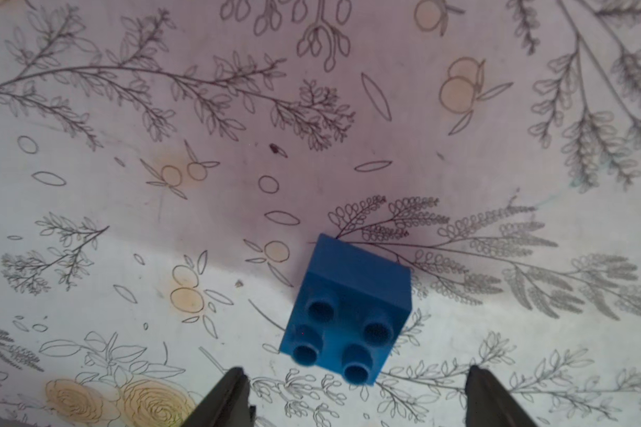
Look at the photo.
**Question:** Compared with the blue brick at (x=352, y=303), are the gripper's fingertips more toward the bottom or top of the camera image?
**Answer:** bottom

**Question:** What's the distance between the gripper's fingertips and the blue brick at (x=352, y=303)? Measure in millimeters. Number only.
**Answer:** 20

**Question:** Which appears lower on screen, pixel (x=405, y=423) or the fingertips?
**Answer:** pixel (x=405, y=423)

